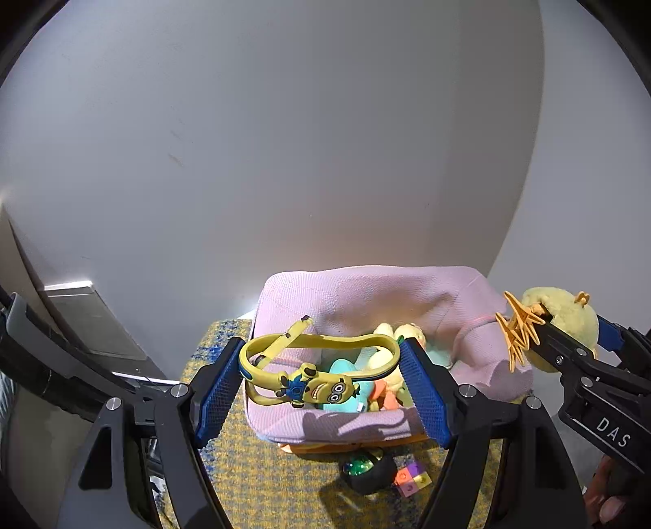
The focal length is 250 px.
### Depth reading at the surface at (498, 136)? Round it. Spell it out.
eleven inches

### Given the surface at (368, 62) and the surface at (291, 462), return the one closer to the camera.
the surface at (368, 62)

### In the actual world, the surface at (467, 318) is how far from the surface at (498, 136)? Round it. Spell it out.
eleven inches

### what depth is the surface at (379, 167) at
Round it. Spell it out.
twelve inches

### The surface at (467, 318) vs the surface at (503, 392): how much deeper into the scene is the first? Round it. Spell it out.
three inches

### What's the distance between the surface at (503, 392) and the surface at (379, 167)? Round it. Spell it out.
twelve inches

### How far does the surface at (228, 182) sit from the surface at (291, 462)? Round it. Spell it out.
fifteen inches

